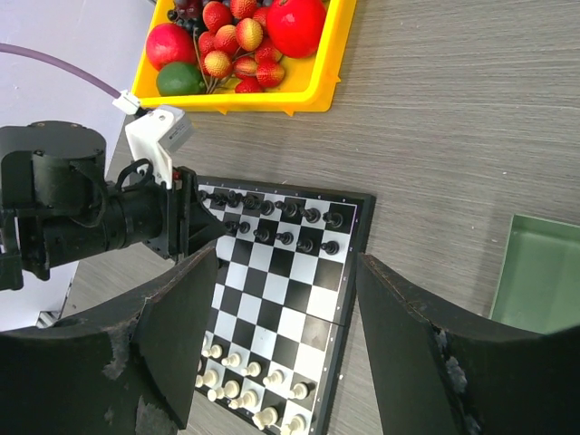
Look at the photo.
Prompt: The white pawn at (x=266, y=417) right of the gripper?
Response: Nope.

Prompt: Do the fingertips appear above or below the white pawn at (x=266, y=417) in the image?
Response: Above.

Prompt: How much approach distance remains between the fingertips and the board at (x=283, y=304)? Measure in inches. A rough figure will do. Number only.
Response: 4

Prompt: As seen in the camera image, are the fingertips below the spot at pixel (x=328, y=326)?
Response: Nope.

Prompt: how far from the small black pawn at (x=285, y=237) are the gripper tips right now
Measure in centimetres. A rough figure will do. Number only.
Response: 26

